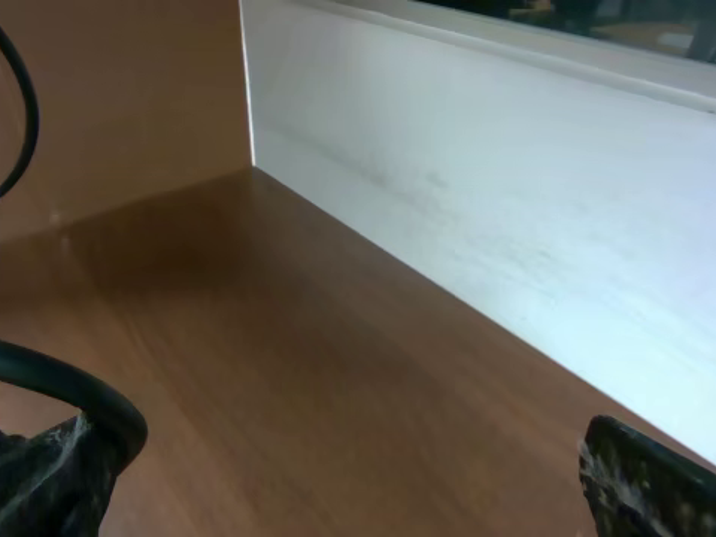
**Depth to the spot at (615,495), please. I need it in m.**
0.084 meters.

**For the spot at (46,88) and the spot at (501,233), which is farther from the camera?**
The spot at (46,88).

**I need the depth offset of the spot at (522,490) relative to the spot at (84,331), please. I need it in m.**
-0.153 meters.

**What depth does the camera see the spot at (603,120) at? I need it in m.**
0.511 meters.

